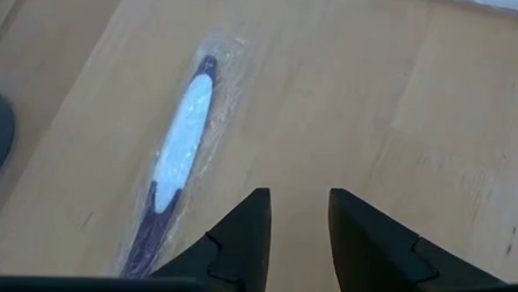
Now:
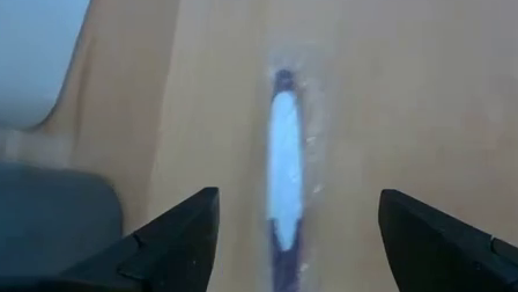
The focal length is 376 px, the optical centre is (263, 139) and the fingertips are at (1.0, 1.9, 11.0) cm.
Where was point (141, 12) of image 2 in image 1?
out of view
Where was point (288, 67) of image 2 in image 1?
[216, 55]
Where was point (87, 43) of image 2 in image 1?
out of view
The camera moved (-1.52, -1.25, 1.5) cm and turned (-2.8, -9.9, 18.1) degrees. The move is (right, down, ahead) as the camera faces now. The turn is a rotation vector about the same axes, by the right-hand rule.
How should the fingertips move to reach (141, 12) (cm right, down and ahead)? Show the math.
In image 1: out of view, so can't triangulate
Depth ≈ 18.2 cm
Right of the camera = (x − centre x) × depth / focal length = (141 − 263) × 18.2 / 376 = -5.9 cm
Down from the camera = (y − centre y) × depth / focal length = (12 − 139) × 18.2 / 376 = -6.1 cm
From the fingertips = (right, down, depth) − fingertips = (-5.9, -6.1, 18.2) − (1.0, 1.9, 11.0) = (-6.9, -8.0, 7.2) cm
If I closed now, would that point be between the fingertips? no
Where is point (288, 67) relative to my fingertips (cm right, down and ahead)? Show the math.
In image 1: (216, 55)
Lens distortion: small
Corrected for the turn = (216, 55) rotated by (2.8, 9.9, -18.1) degrees = (253, 46)
Disparity in x = 253 − 288 = -35 px
Pixels from centre = 253 − 263 = -10 px
Depth = (focal length × move right − pixels from centre × move ahead) / disparity = (376 × (-1.52) − (-10) × 1.5) / (-35) = (-571.52 − (-15)) / (-35) = -556.52 / (-35) = 15.9 cm
Right of the camera = (x − centre x) × depth / focal length = (288 − 263) × 15.9 / 376 = 1.1 cm
Down from the camera = (y − centre y) × depth / focal length = (67 − 139) × 15.9 / 376 = -3.0 cm
From the fingertips = (right, down, depth) − fingertips = (1.1, -3.0, 15.9) − (1.0, 1.9, 11.0) = (0.1, -4.9, 4.9) cm
If I closed now, would that point be between the fingertips? no
